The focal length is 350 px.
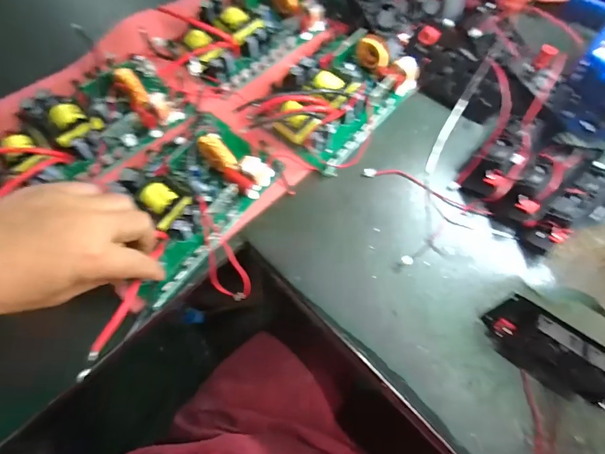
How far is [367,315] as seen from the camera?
363 mm

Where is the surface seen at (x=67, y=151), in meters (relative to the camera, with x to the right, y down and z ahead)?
(-0.275, -0.088, 0.413)

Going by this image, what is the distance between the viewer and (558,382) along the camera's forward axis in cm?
33.1

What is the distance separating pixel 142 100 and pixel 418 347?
0.42 meters

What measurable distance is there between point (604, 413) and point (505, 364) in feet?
0.29

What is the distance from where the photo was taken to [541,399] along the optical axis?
33.3cm

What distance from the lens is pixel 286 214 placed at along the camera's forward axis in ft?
1.32

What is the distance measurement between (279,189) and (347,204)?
0.265 ft

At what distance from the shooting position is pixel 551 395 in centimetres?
33.2

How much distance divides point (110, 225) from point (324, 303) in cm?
21.1

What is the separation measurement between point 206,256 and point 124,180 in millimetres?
115

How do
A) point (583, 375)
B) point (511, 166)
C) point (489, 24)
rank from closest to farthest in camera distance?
point (583, 375) → point (511, 166) → point (489, 24)

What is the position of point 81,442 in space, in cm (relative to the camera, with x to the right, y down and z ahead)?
(-59.6, 58.3, 95.5)

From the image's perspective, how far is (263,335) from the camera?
1.757ft

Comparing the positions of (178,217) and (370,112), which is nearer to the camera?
(178,217)

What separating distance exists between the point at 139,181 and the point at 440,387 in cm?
37.0

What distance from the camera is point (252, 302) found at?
1.08m

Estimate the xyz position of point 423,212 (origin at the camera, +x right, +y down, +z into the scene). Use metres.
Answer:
(0.139, -0.017, 0.404)

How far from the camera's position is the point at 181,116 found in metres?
0.45

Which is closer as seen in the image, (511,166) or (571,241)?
(571,241)

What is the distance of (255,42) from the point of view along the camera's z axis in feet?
1.57

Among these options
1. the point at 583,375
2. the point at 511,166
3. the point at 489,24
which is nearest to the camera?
the point at 583,375

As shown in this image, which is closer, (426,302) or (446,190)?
(426,302)
